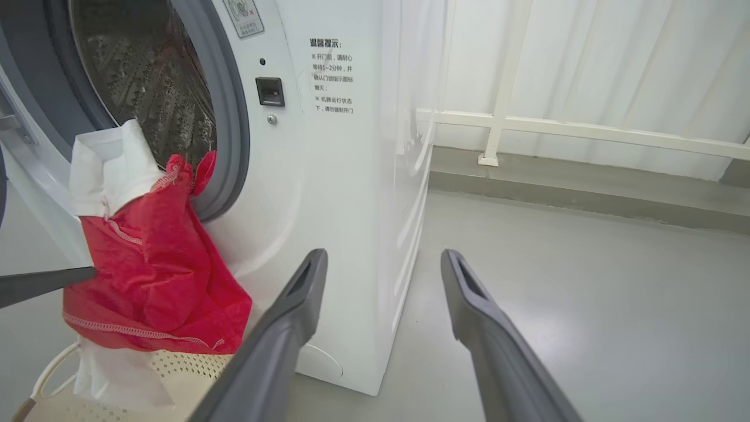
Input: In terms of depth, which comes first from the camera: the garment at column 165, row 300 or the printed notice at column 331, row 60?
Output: the printed notice
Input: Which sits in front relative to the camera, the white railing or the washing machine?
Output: the washing machine
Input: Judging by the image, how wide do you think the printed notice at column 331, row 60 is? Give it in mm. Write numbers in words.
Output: thirty-two millimetres
